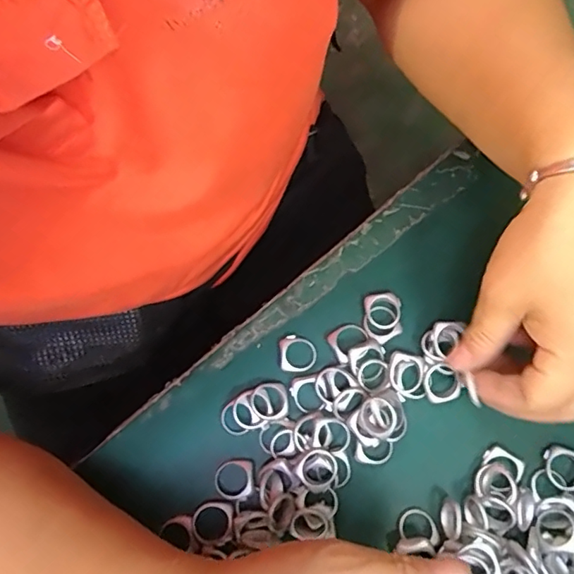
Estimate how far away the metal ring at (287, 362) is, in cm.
30.3
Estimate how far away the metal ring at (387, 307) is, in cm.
30.3
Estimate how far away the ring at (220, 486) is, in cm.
28.9
